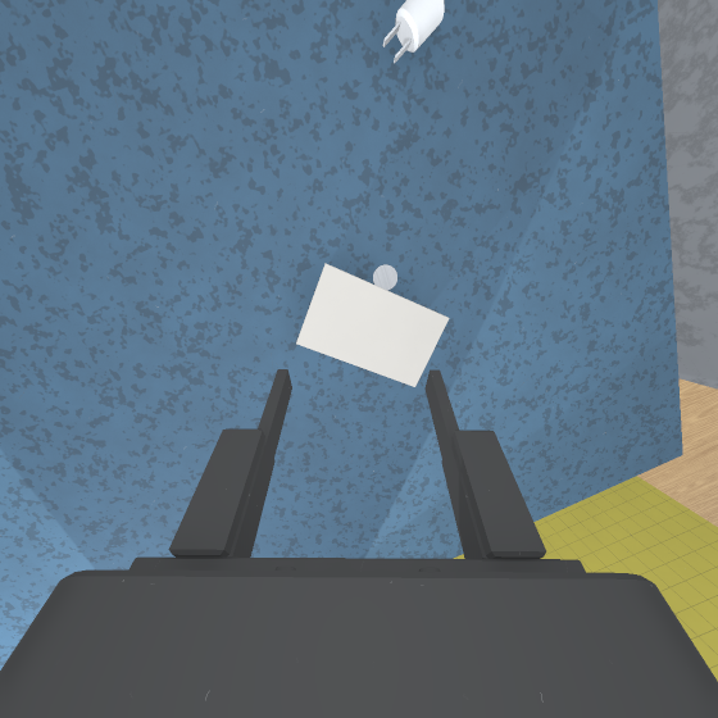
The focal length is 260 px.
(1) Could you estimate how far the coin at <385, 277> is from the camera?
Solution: approximately 262 mm
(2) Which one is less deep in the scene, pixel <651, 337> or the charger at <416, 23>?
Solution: the charger at <416, 23>
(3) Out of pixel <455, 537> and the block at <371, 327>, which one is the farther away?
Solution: pixel <455, 537>
